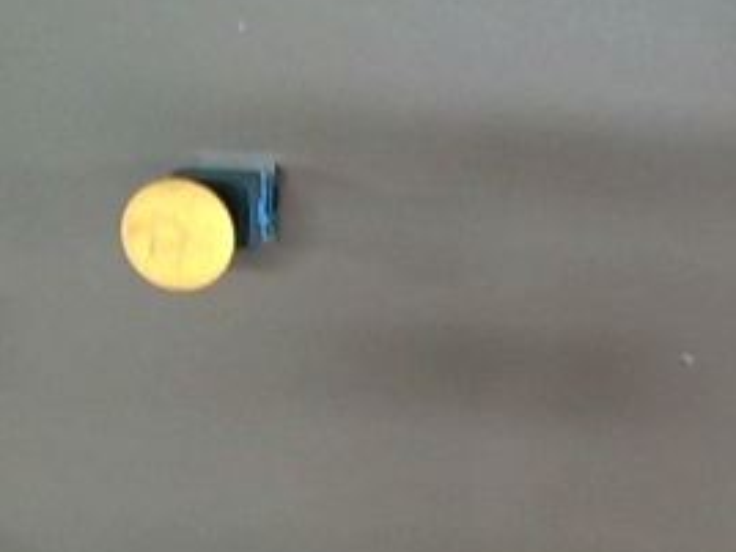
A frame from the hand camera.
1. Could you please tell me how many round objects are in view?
Just one.
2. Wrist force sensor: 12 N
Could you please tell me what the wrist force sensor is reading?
The wrist force sensor is reading 12 N.
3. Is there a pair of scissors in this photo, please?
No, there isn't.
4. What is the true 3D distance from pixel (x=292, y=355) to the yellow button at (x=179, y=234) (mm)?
Approx. 106mm.
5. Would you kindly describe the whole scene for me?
The photo shows a mostly bare, grey-brown surface with soft, blurry shadows across it. Left of centre is a round yellow top on a dark, squarish base with some blue along its right side. A couple of tiny pale specks are also visible on the surface.
